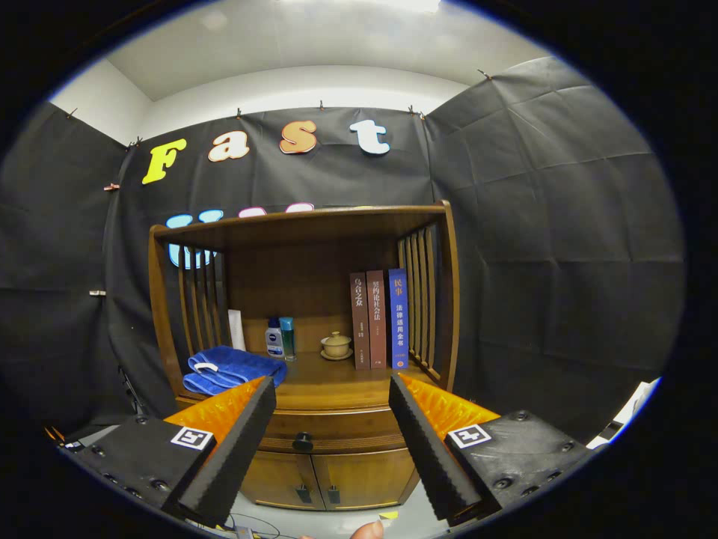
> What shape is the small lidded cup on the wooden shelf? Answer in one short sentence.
It is a round bowl shape with a domed lid, sitting on a saucer.
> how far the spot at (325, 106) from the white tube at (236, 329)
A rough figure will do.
~59 inches
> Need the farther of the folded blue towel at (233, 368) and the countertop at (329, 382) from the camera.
the countertop
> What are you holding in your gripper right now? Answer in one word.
Nothing
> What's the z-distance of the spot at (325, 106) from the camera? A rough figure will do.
~47 inches
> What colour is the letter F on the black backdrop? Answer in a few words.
Bright yellow.
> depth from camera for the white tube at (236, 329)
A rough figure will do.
~24 inches
